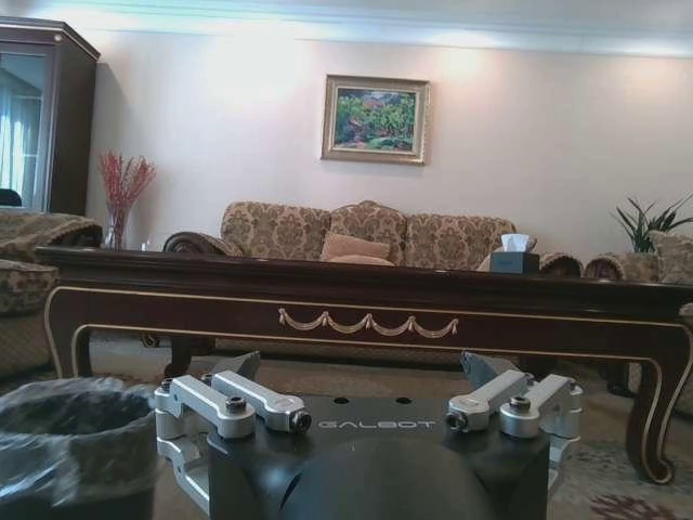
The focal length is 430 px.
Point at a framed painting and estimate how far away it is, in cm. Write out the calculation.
Position in the image: (376, 120)
Edges: (324, 116), (427, 123)
Span in the image = √((427 − 324)² + (123 − 116)²) = 103 px
True span ≈ 79.6 cm
Distance from the camera = focal length × true span / span in the image = 430 × 79.6 / 103 = 332.3 cm
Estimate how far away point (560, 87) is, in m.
3.284
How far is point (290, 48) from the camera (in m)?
3.321
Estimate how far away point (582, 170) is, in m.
3.250
